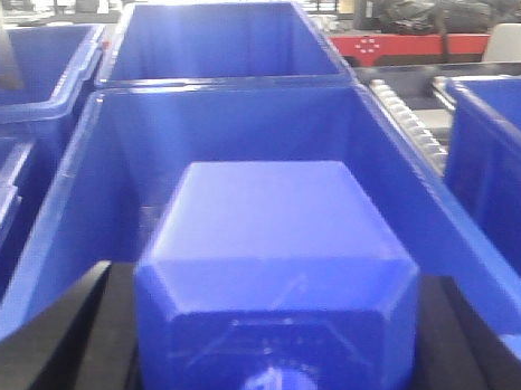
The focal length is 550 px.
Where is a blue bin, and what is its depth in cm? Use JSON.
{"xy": [204, 43], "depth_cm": 113.6}
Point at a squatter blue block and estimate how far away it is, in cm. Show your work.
Location: (276, 283)
Edge pixels: (139, 321), (414, 321)
Apparent size = 414 - 139 = 275 px
Real size ≈ 4.1 cm
Distance from the camera = focal length × real size / apparent size = 550 × 4.1 / 275 = 8.2 cm
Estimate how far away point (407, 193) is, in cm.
52.9
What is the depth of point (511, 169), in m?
0.58
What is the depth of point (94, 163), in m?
0.62
